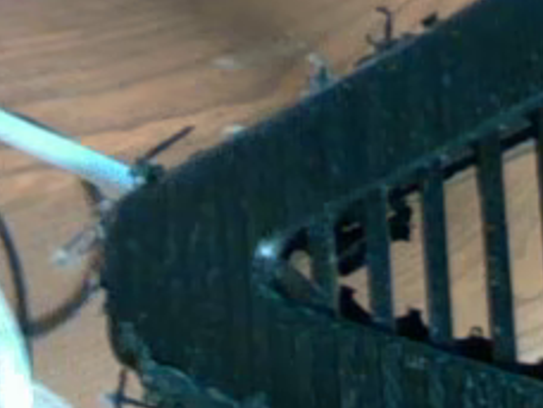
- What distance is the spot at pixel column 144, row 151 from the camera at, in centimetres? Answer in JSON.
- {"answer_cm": 49.5}
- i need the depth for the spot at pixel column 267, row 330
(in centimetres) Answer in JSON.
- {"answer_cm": 6.2}
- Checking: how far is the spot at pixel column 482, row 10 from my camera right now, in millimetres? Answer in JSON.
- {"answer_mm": 58}
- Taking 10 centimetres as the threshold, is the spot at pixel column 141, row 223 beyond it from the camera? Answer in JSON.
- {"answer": false}
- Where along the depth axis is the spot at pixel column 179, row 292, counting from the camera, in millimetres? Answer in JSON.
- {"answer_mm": 66}
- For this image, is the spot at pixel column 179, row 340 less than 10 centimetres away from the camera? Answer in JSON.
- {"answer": true}
